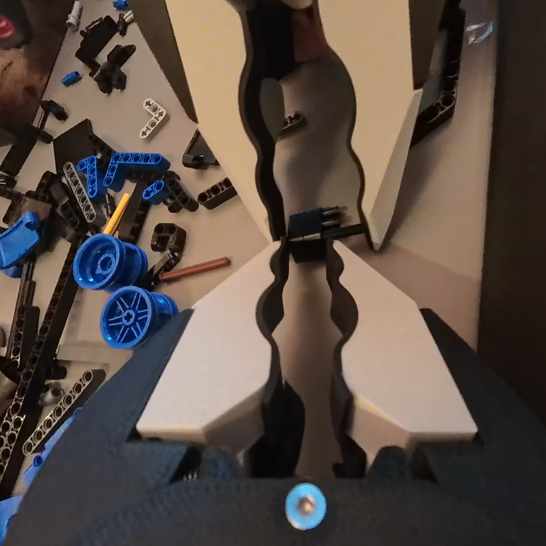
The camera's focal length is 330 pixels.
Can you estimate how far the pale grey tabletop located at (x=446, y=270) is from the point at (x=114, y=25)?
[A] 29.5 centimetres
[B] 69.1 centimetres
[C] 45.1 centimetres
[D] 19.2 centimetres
A
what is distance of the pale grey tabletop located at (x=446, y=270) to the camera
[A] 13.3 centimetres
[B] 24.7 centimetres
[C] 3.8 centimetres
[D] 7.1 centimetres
A
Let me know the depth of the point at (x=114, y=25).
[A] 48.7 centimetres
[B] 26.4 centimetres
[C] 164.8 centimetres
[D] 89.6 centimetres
B
